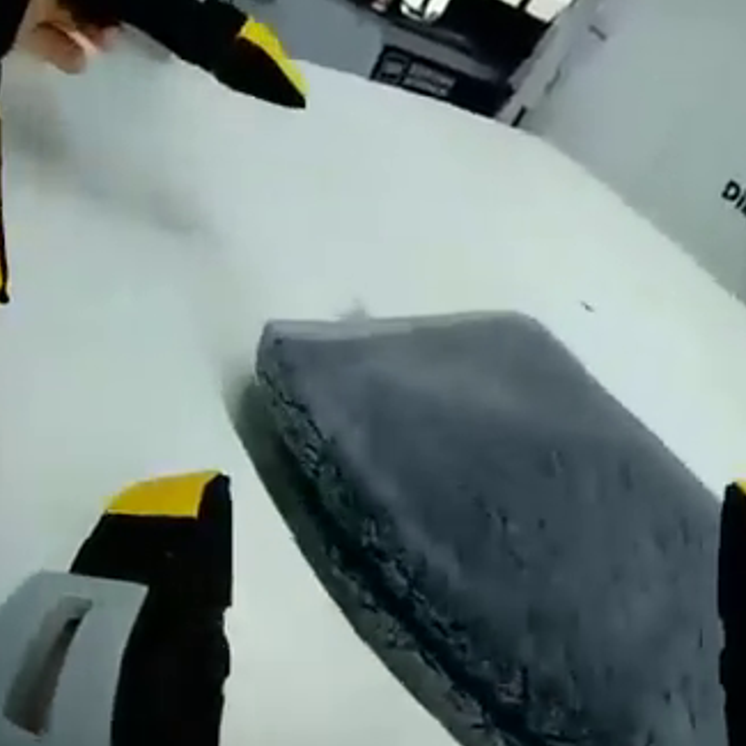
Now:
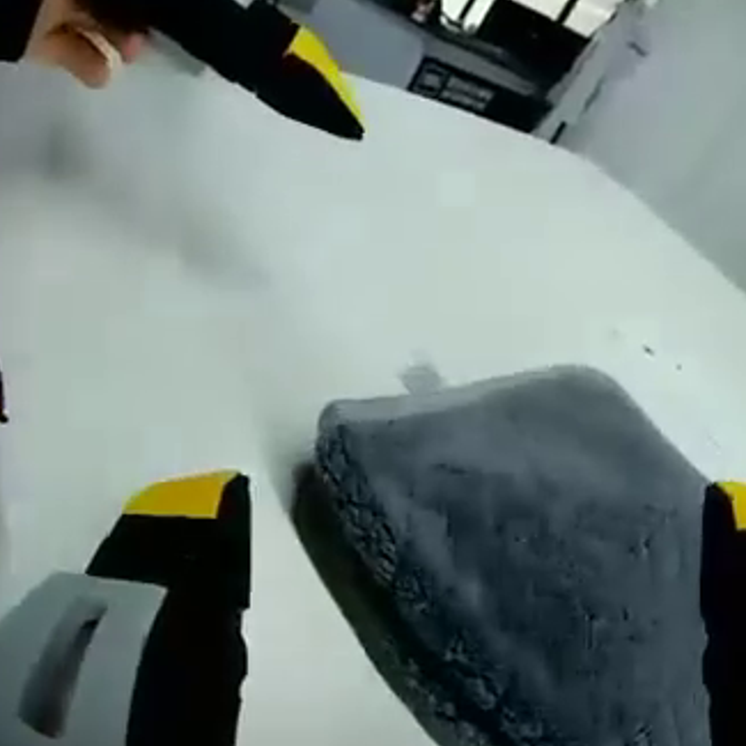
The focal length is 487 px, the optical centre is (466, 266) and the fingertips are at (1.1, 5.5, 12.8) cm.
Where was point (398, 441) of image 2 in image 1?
[335, 361]
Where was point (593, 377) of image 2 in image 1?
[526, 324]
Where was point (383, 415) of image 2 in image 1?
[320, 336]
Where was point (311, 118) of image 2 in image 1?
[258, 91]
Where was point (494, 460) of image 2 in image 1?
[432, 389]
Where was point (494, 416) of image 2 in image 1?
[429, 349]
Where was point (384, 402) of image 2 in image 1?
[319, 325]
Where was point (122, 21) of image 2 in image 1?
[97, 18]
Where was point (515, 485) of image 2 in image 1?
[459, 419]
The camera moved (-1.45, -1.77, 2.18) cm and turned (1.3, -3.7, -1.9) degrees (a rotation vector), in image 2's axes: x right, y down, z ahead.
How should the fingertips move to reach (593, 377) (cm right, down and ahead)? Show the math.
Same point in image 1: (526, 324)
Lens distortion: too large to triangulate
Depth ≈ 23.3 cm
Right of the camera ≈ 6.3 cm
Down from the camera ≈ 5.5 cm
Offset = (right, down, depth) − fingertips = (6.3, 5.5, 23.3) − (1.1, 5.5, 12.8) = (5.2, 0.0, 10.5) cm
If I closed now, would that point be between the fingertips? no
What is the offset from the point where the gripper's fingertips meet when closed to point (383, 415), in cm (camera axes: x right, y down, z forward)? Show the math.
Same point in image 1: (320, 336)
Lens distortion: small
Corrected for the turn = (320, 336) rotated by (-1.3, 3.7, 1.9) degrees = (351, 342)
Shift in y = 342 − 415 = -73 px
Pixels from centre = 342 − 266 = 76 px
Depth = (focal length × move down − pixels from centre × move ahead) / shift = (487 × (-1.77) − 76 × 2.18) / (-73) = (-861.99 − 165.68) / (-73) = -1027.67 / (-73) = 14.1 cm
Right of the camera ≈ -2.5 cm
Down from the camera ≈ 4.5 cm
Offset = (right, down, depth) − fingertips = (-2.5, 4.5, 14.1) − (1.1, 5.5, 12.8) = (-3.6, -1.0, 1.3) cm
If I closed now, would that point be between the fingertips? maybe
